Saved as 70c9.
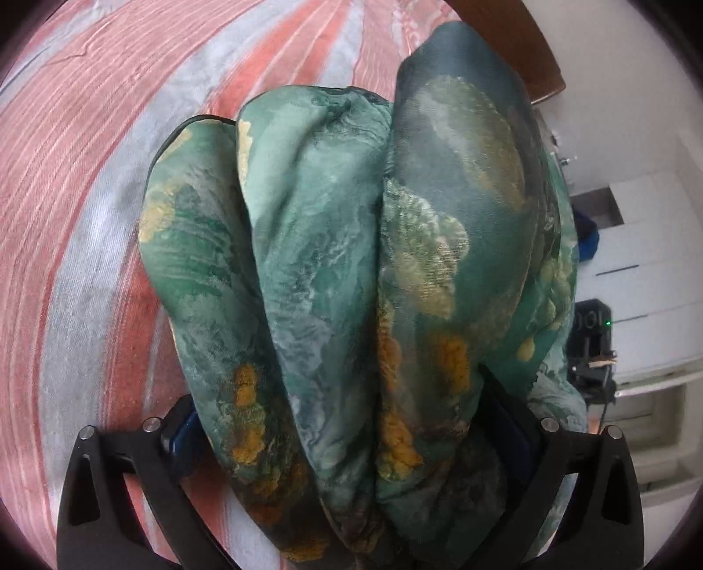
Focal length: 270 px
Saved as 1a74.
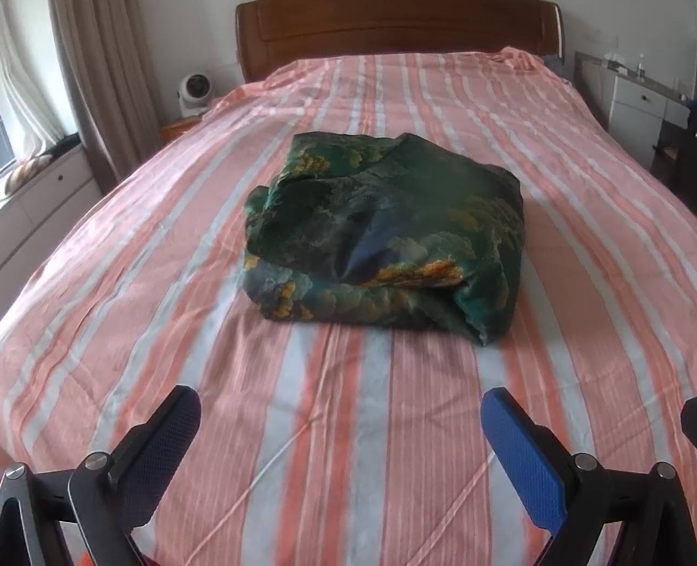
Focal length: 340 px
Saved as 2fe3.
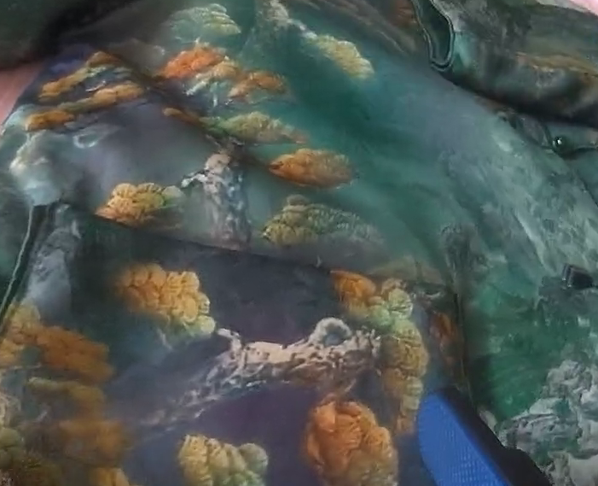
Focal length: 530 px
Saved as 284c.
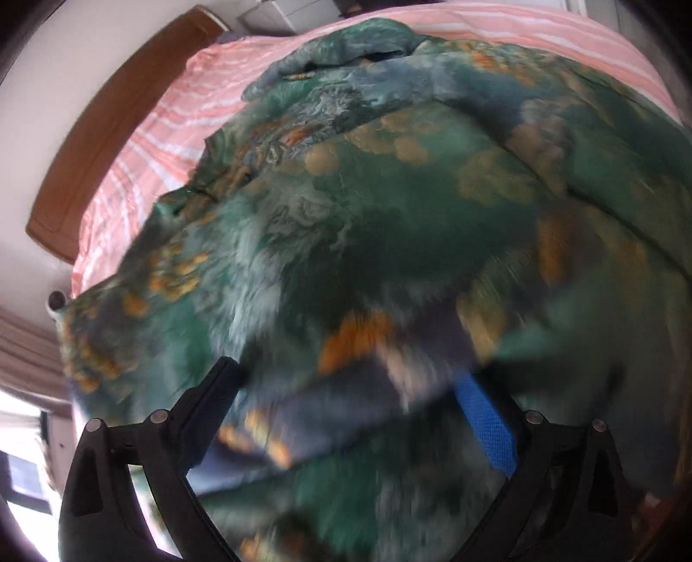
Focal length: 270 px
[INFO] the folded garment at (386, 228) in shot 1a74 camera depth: 29.0 centimeters.
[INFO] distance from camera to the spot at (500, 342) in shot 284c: 8.9 centimeters.
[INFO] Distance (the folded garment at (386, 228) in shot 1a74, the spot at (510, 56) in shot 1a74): 175.2 centimeters.
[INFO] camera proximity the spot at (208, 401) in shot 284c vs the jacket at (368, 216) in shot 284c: The spot at (208, 401) in shot 284c.
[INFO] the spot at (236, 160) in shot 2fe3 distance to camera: 17.2 centimeters.
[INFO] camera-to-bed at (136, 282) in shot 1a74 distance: 45.0 centimeters.
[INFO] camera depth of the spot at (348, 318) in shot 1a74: 33.8 centimeters.
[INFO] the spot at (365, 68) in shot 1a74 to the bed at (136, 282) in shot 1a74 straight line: 139.2 centimeters.
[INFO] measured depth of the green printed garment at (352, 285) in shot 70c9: 6.6 centimeters.
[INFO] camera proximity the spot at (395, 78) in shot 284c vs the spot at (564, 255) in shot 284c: The spot at (564, 255) in shot 284c.
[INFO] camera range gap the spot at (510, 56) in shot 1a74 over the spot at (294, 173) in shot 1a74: 98.8 centimeters.
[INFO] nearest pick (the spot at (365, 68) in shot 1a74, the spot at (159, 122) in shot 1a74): The spot at (365, 68) in shot 1a74.
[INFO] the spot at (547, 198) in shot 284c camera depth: 10.3 centimeters.
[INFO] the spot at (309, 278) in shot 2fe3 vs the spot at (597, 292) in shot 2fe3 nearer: The spot at (309, 278) in shot 2fe3.
